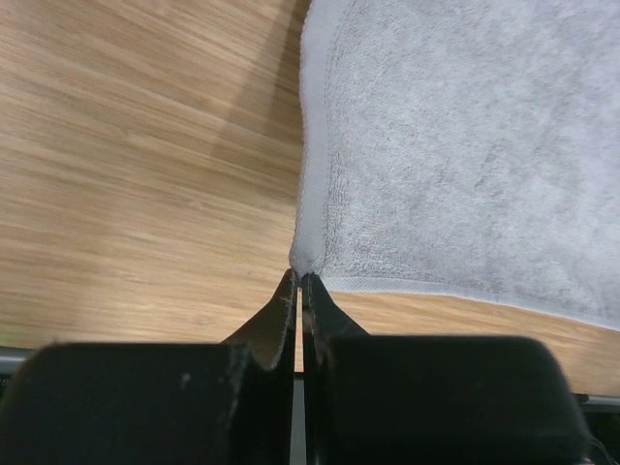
If I'm looking through this camera, how far away is the spot at pixel <79, 251>?
around 172 mm

How far does the camera sit from the spot at pixel <159, 64>?
around 148 mm

Is the spot at pixel <586, 348> farther from the camera than the spot at pixel <16, 93>? True or false?
true

Would the spot at pixel <73, 301> be more than 370 mm from the camera in this shot? True or false?
false

What's the depth of the spot at pixel <316, 234> in this frame?
around 189 mm

